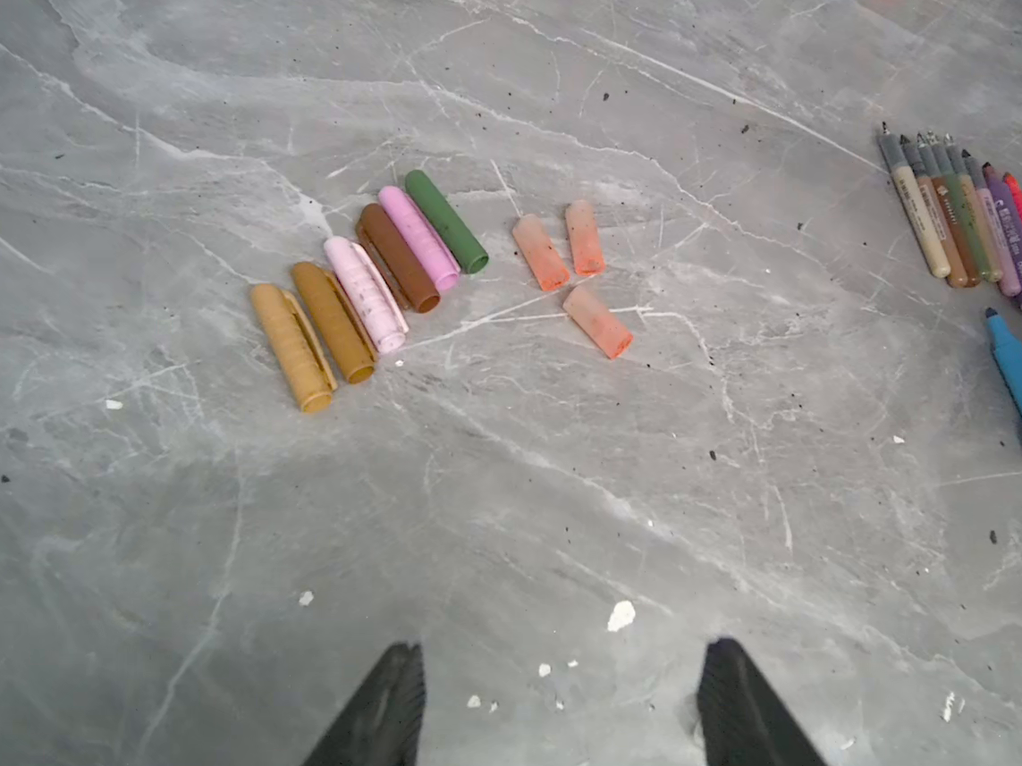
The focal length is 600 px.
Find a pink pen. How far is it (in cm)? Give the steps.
Location: (415, 228)
Endpoints: (385, 187), (453, 285)
Span in pixels = sqrt((453 - 385)**2 + (285 - 187)**2) = 119 px
True span ~ 6.0 cm
Distance from the camera = focal length * true span / span in pixels = 600 * 6.0 / 119 = 30.3 cm
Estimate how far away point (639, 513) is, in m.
0.264
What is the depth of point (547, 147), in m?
0.355
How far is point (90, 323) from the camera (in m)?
0.247
